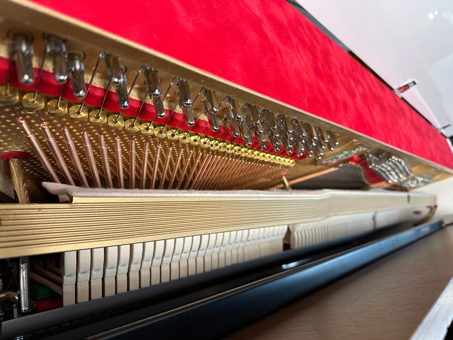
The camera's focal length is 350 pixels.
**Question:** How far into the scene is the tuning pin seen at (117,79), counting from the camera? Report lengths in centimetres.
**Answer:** The depth is 18.0 cm.

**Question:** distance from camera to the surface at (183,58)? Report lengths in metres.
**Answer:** The surface at (183,58) sits about 0.187 m away.

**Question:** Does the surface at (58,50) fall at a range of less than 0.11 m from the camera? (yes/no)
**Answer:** No

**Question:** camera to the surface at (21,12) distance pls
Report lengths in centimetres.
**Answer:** The depth is 14.6 cm.

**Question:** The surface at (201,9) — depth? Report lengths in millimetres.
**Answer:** Around 209 mm.

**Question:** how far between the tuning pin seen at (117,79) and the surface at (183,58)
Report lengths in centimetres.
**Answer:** Straight line: 3.6 cm.

